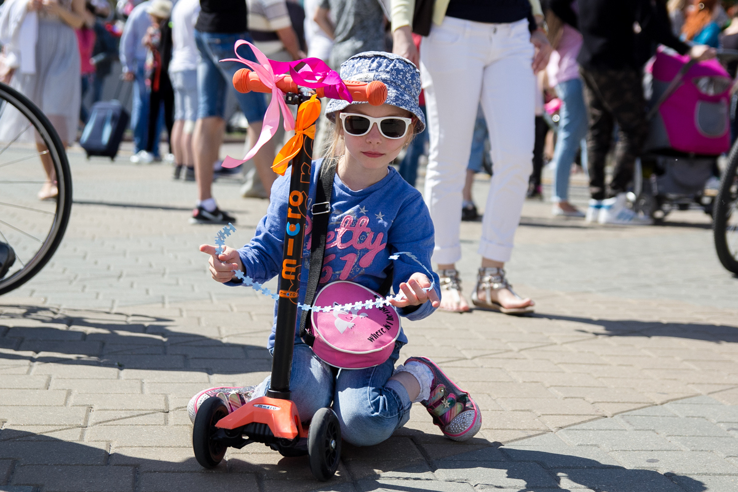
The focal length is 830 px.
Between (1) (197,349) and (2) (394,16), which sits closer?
(1) (197,349)

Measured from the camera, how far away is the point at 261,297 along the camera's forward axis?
4242mm

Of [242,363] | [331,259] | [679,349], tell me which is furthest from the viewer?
[679,349]

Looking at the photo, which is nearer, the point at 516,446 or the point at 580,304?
the point at 516,446

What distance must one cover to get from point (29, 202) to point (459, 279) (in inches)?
178

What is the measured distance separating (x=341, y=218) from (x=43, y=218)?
4.69 meters

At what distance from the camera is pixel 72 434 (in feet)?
7.47

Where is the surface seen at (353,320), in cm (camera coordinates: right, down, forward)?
(-4, 21, 229)

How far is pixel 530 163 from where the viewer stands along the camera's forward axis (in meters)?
3.98

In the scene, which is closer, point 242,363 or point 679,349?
point 242,363

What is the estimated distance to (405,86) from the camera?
2.35m

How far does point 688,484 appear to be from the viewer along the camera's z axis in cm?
215

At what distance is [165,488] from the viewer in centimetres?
197

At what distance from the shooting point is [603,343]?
362 cm

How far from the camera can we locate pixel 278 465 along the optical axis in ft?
7.12

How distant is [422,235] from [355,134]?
0.37 meters

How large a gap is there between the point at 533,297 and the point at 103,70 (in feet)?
44.8

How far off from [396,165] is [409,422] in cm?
1134

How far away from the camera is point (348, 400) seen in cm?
227

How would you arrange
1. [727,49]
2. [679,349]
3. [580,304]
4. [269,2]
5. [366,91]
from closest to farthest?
1. [366,91]
2. [679,349]
3. [580,304]
4. [269,2]
5. [727,49]

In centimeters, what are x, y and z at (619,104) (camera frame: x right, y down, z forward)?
(214, -121, 705)

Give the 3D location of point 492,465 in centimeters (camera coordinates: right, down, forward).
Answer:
(34, 60, 225)

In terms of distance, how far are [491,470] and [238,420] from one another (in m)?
0.69
